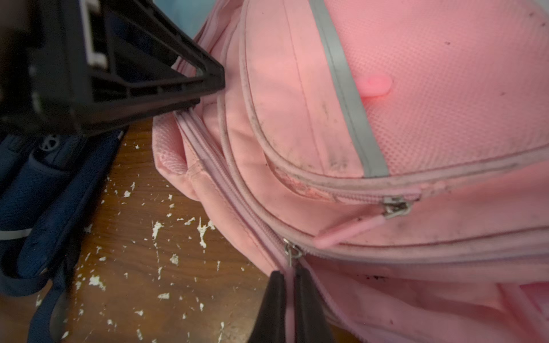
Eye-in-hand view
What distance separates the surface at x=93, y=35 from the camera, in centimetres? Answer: Approx. 9.2 cm.
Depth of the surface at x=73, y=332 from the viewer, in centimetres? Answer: Approx. 20.3 cm.
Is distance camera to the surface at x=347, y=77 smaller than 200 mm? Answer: Yes.
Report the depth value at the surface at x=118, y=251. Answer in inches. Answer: Approx. 8.7 in.
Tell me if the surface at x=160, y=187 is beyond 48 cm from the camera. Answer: No.
